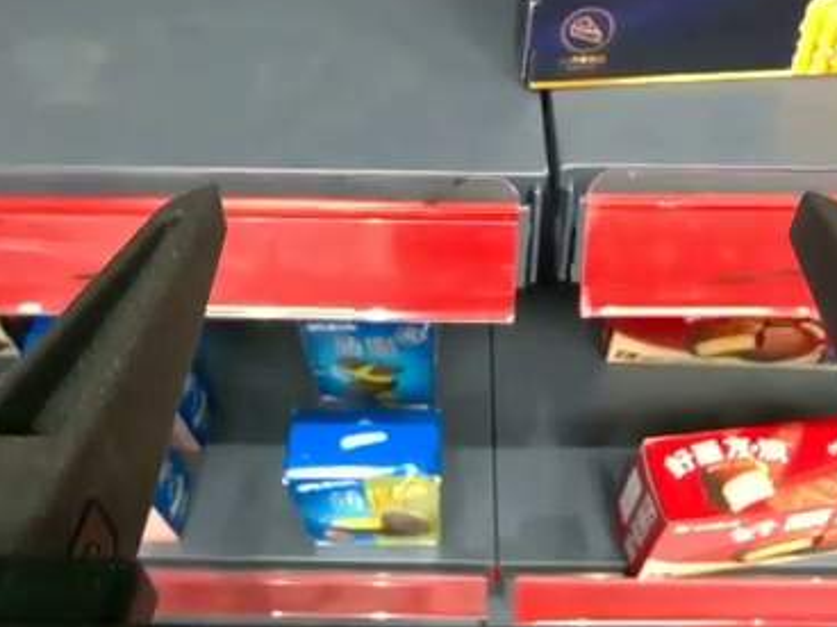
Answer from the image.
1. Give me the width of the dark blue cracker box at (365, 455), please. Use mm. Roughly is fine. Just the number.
95
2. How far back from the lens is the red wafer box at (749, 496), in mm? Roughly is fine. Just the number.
457
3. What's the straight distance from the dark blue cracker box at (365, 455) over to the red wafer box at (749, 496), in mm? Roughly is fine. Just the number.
239
